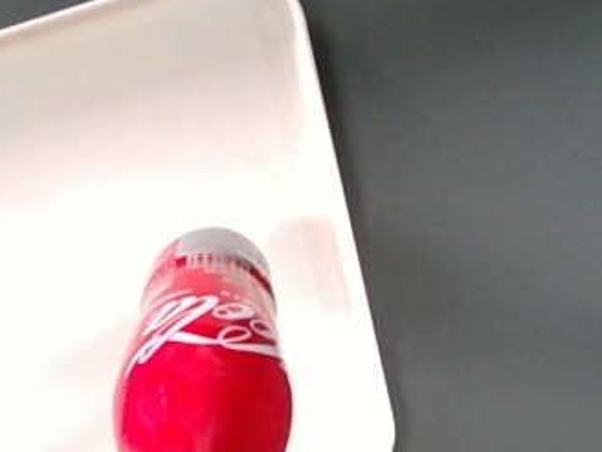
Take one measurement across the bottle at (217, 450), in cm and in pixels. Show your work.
Real size: about 3.8 cm
Opposite edges: (120, 450), (285, 450)
Apparent size = 285 - 120 = 165 px
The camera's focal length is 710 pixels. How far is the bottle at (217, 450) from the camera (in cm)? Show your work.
Distance from the camera = focal length * real size / apparent size = 710 * 3.8 / 165 = 16.4 cm
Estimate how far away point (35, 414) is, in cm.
39.1
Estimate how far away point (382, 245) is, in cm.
34.8
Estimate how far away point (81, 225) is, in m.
0.365
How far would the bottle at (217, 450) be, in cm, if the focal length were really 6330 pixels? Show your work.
Distance from the camera = focal length * real size / apparent size = 6330 * 3.8 / 165 = 145.8 cm
